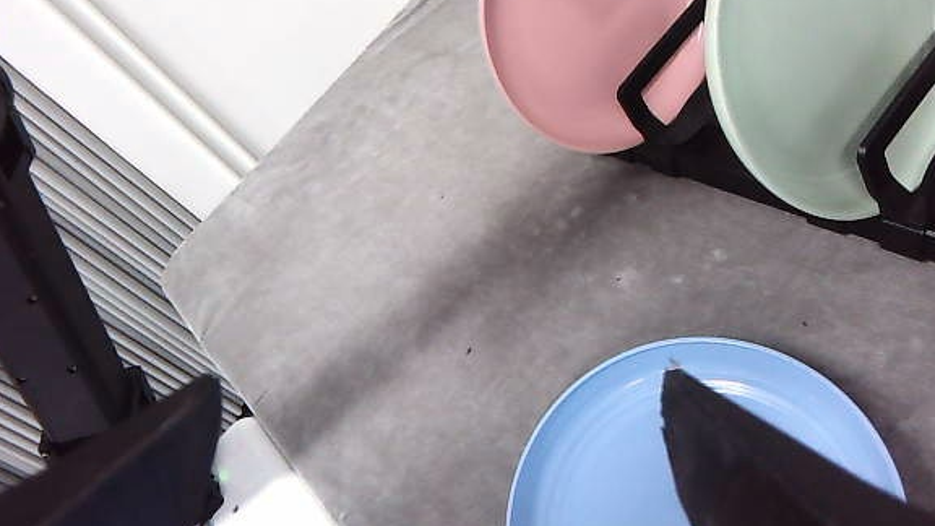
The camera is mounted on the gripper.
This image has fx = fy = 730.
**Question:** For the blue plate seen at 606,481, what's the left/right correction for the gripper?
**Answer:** 9.4cm to the right, roughly.

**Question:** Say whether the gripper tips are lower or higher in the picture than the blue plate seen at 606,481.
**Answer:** In the picture, the gripper tips appear higher than the blue plate seen at 606,481.

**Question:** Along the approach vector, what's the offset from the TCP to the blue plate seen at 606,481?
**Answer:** Around 23.4cm forward.

